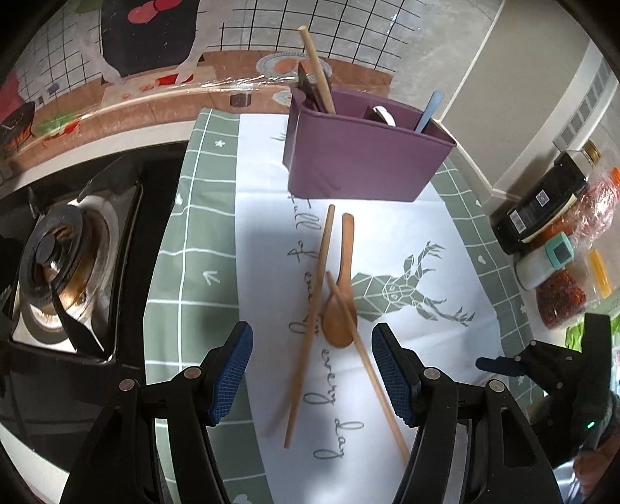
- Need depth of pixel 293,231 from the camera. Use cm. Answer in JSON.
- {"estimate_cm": 23.7}
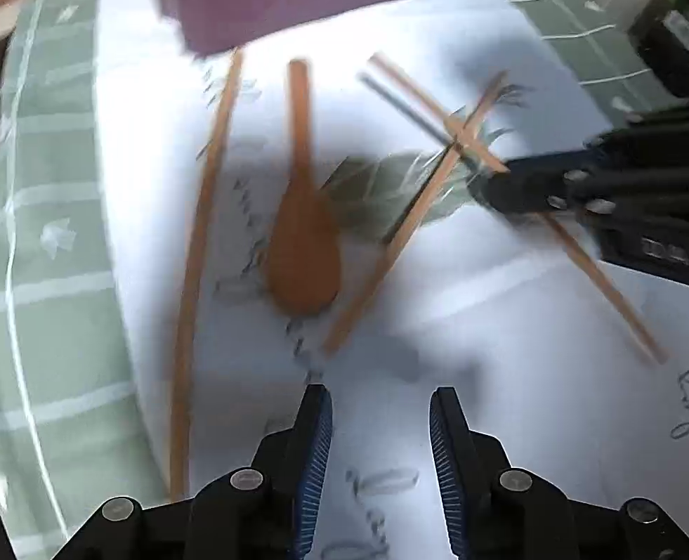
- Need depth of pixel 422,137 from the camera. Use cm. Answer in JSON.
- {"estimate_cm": 21.1}
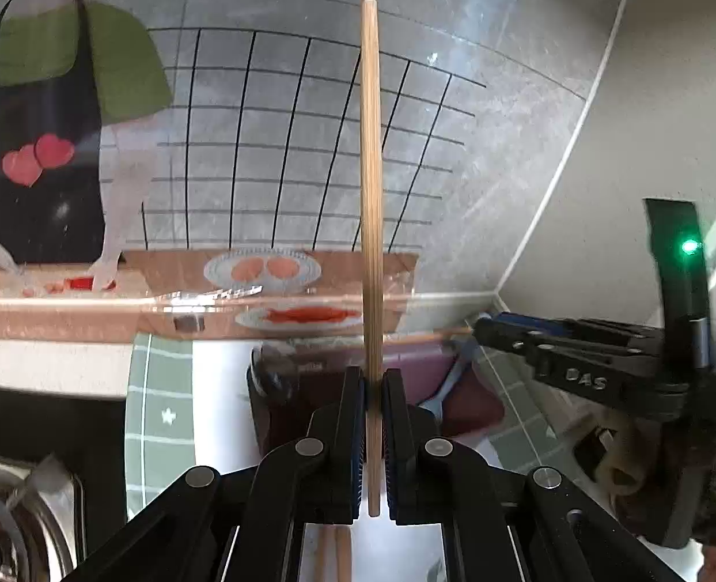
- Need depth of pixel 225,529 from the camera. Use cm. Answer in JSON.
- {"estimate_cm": 6.4}
